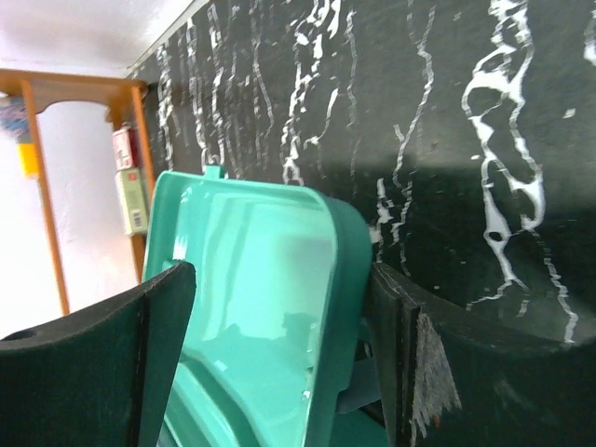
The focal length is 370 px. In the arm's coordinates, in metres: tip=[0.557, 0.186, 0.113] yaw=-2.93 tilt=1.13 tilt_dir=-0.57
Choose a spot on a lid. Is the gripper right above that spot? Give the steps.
Lid: at (280, 253)
Where the gripper would land: (418, 240)
Gap right in the picture ≈ -0.036 m
Gap up in the picture ≈ -0.005 m
Picture right, in the arm's axes = (cos(yaw), sin(yaw)) = (cos(-2.93), sin(-2.93)) = (-0.978, -0.210)
Picture up, in the arm's axes = (-sin(yaw), cos(yaw)) = (0.210, -0.978)
Move = gap right · picture right + gap up · picture up = -0.036 · (-0.978, -0.210) + (-0.005) · (0.210, -0.978) = (0.034, 0.012) m
New position = tip + move = (0.557, 0.186) + (0.034, 0.012) = (0.591, 0.198) m
Distance to move = √(0.034² + 0.012²) = 0.036 m
Lined up (within 0.02 m)? 0.036 ≥ 0.02, so no
